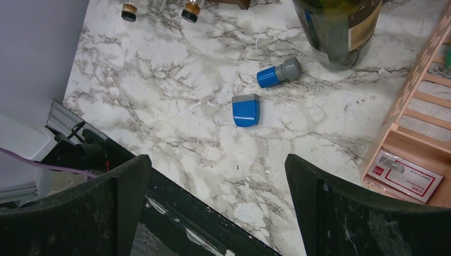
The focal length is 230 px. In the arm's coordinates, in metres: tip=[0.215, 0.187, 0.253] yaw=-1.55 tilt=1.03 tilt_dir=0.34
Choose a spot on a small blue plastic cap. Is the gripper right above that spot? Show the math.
Small blue plastic cap: at (267, 78)
Where the gripper would land: (296, 152)
Offset right in the image ≈ -0.034 m
Offset up in the image ≈ 0.115 m
Image right, in the arm's axes = (cos(yaw), sin(yaw)) = (cos(-1.55), sin(-1.55)) = (0.021, -1.000)
Image up, in the arm's axes = (-sin(yaw), cos(yaw)) = (1.000, 0.021)
Move = offset right · image right + offset up · image up = -0.034 · (0.021, -1.000) + 0.115 · (1.000, 0.021) = (0.114, 0.036) m
New position = tip + move = (0.215, 0.187) + (0.114, 0.036) = (0.329, 0.223) m
Distance to move = √(0.114² + 0.036²) = 0.120 m
Lined up (within 0.02 m)? 0.120 ≥ 0.02, so no
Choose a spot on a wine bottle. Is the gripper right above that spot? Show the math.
Wine bottle: at (339, 21)
Where the gripper would land: (296, 152)
Offset right in the image ≈ 0.073 m
Offset up in the image ≈ 0.111 m
Image right, in the arm's axes = (cos(yaw), sin(yaw)) = (cos(-1.55), sin(-1.55)) = (0.021, -1.000)
Image up, in the arm's axes = (-sin(yaw), cos(yaw)) = (1.000, 0.021)
Move = offset right · image right + offset up · image up = 0.073 · (0.021, -1.000) + 0.111 · (1.000, 0.021) = (0.113, -0.071) m
New position = tip + move = (0.215, 0.187) + (0.113, -0.071) = (0.328, 0.116) m
Distance to move = √(0.113² + (-0.071)²) = 0.133 m
Lined up (within 0.02 m)? 0.133 ≥ 0.02, so no
